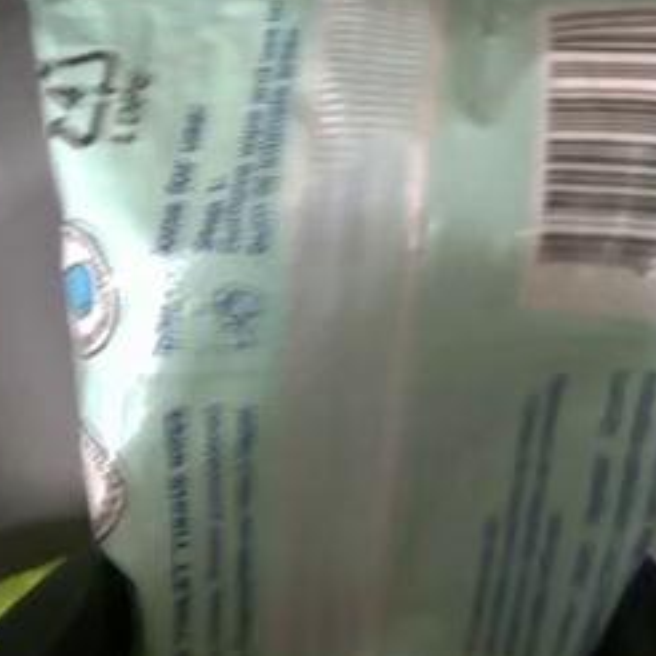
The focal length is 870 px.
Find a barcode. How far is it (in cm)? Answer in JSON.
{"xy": [638, 54], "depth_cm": 7.4}
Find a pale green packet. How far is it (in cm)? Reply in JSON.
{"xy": [412, 236], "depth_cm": 7.4}
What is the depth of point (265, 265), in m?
0.074
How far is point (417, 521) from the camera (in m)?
0.074
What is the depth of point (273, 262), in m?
0.074
